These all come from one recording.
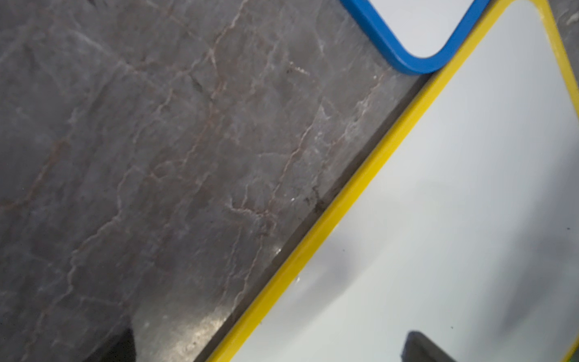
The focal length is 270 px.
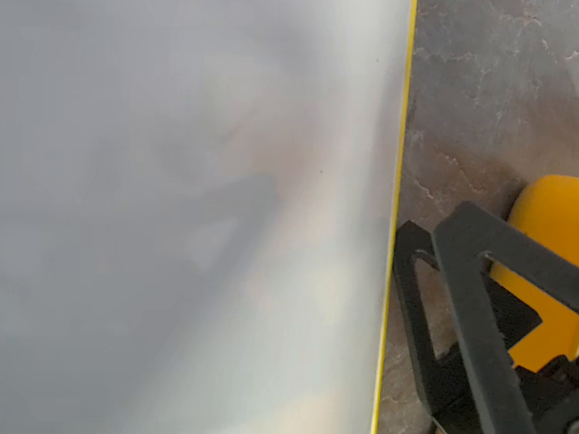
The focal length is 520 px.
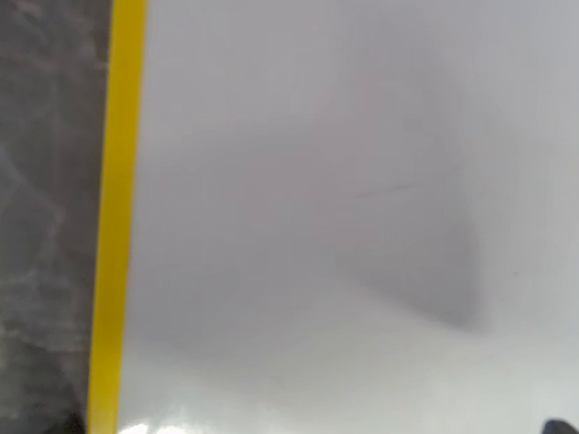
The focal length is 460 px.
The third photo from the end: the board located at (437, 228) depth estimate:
13.4cm
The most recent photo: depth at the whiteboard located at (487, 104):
10.3cm
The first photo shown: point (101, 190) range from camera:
8.0cm
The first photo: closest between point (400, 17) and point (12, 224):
Point (12, 224)
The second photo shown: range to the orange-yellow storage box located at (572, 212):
30.3cm
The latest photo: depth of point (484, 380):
12.3cm
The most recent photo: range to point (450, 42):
9.8cm
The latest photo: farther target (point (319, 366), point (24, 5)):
Point (319, 366)
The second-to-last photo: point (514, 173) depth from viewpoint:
33.9cm
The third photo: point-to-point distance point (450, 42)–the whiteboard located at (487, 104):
1.6cm
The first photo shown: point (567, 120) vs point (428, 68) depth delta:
4.1cm
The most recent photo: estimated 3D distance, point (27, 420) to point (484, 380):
10.7cm
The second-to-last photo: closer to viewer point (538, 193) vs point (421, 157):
Point (421, 157)
